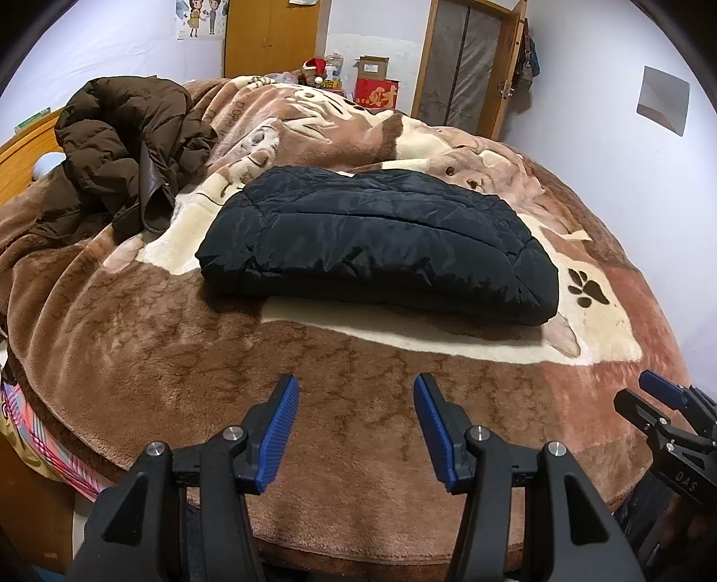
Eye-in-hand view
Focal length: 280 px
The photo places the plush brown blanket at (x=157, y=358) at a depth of 0.247 m.
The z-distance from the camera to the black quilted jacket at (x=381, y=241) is 0.292 m.
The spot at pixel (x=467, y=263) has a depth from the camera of 0.294 m.
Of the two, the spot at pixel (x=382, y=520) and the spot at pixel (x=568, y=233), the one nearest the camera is the spot at pixel (x=382, y=520).
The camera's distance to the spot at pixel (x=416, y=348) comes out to 0.322 m.
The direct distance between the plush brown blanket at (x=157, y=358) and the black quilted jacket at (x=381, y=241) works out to 0.285 m.
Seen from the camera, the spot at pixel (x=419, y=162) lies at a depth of 0.622 m.
